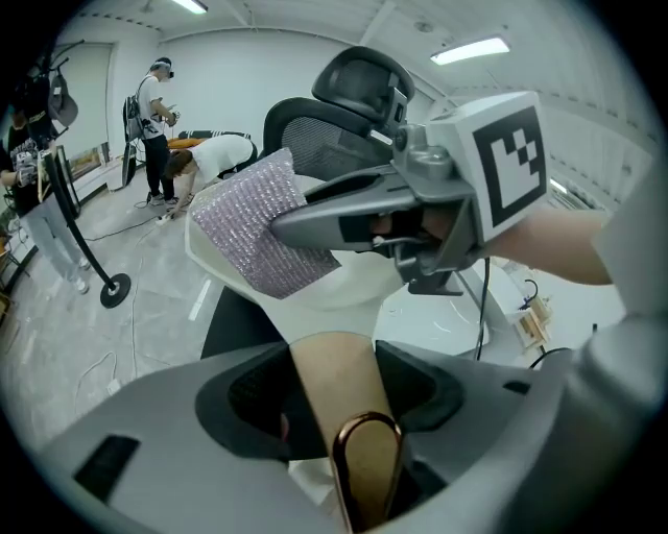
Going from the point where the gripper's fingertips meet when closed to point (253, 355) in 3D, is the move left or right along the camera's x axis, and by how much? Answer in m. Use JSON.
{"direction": "left", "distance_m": 0.040}

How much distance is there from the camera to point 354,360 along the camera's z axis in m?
0.065

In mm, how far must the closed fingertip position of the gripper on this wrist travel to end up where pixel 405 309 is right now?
266

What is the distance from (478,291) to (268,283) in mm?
644

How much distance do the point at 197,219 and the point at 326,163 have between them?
0.377 m

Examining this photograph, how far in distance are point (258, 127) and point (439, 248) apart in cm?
360.4

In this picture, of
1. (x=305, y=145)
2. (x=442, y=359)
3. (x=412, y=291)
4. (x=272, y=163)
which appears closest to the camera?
(x=442, y=359)

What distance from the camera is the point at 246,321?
0.162m

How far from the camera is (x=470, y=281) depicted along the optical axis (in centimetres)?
45.7

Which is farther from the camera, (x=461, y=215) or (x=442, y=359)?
(x=461, y=215)

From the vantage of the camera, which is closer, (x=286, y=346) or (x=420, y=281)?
(x=286, y=346)

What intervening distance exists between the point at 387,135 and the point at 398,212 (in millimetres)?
378

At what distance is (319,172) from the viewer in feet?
1.329

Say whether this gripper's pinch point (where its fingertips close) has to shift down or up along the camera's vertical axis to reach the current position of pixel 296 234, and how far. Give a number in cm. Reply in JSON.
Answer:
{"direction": "up", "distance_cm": 7.8}

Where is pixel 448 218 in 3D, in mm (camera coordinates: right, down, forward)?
(76, -31, 87)

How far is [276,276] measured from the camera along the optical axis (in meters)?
0.142

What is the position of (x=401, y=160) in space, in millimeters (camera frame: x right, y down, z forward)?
(56, -88, 109)

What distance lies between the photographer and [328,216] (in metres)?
0.107

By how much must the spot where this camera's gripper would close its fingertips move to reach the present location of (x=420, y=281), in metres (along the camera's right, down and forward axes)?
(0.072, -0.039, 0.024)

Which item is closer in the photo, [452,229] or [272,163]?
[452,229]

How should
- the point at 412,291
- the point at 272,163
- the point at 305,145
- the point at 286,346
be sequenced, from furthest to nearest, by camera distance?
the point at 305,145, the point at 412,291, the point at 272,163, the point at 286,346

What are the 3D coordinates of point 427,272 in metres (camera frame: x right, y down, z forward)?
(0.069, 0.005, 0.105)

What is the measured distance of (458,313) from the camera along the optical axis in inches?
14.12

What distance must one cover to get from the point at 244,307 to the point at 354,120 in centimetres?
42.8

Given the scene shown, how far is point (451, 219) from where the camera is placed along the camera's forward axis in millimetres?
85

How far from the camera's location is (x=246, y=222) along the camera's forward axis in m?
0.121

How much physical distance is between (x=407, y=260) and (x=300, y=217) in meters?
0.093
